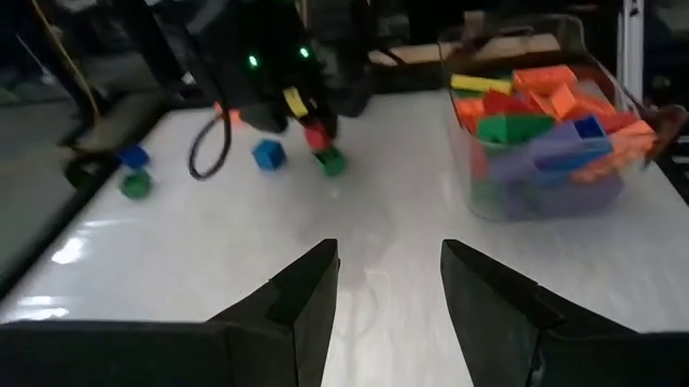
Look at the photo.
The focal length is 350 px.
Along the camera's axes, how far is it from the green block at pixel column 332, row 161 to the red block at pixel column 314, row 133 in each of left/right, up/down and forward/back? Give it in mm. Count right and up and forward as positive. (-20, 33, -15)
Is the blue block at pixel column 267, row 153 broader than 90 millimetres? no
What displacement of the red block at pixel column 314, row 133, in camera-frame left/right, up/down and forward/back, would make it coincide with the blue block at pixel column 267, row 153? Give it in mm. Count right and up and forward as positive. (-66, -19, 34)
